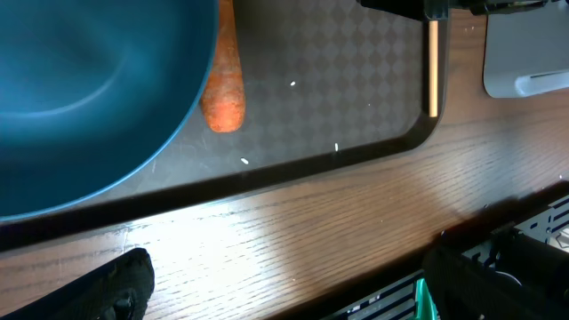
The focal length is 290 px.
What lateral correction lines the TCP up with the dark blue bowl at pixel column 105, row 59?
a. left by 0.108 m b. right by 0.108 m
a.
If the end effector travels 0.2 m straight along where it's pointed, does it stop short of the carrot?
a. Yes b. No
b.
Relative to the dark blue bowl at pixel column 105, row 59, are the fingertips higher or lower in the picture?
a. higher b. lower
b.
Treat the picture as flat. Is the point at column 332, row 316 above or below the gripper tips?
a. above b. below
b.
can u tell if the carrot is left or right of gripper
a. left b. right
a.
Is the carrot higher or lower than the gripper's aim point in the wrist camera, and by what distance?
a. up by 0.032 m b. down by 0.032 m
a.
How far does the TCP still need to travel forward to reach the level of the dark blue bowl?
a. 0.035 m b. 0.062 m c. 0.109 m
c.
